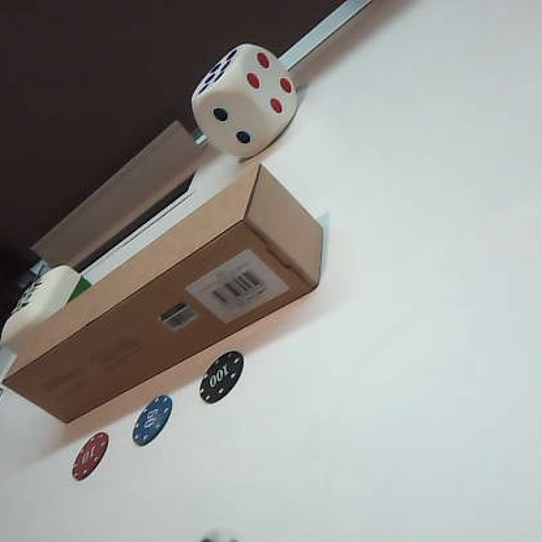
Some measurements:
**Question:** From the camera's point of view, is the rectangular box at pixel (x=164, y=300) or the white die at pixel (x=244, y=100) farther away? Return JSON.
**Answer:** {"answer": "white die"}

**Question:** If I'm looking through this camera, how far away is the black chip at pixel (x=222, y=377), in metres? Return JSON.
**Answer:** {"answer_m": 0.384}

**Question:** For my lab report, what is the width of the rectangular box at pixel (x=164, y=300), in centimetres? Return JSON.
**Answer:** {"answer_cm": 9.2}

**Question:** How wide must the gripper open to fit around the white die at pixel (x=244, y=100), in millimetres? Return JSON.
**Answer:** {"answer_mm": 111}

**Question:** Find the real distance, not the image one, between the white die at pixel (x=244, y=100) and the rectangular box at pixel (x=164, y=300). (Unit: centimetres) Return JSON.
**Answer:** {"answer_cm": 27.0}

